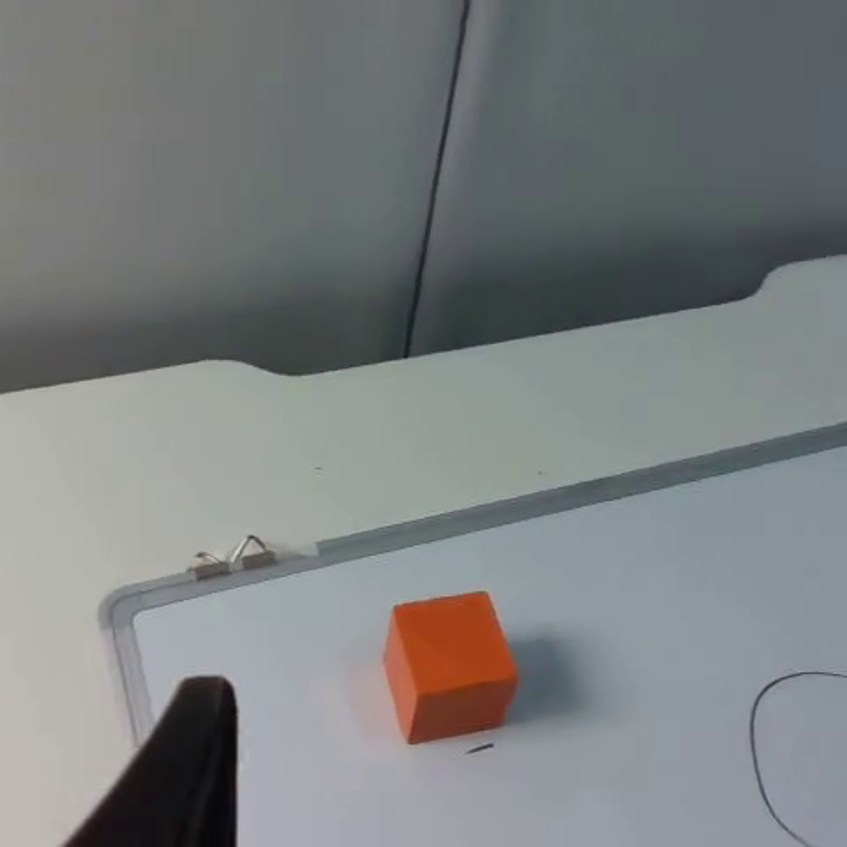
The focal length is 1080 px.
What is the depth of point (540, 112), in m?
0.689
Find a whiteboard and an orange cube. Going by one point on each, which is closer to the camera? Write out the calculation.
Whiteboard: pixel (653, 609), depth ≈ 59.4 cm
Orange cube: pixel (449, 662), depth ≈ 50.4 cm
Depths: 50.4 < 59.4
Closer: orange cube
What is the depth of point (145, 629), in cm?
57.8
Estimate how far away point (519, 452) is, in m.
0.679
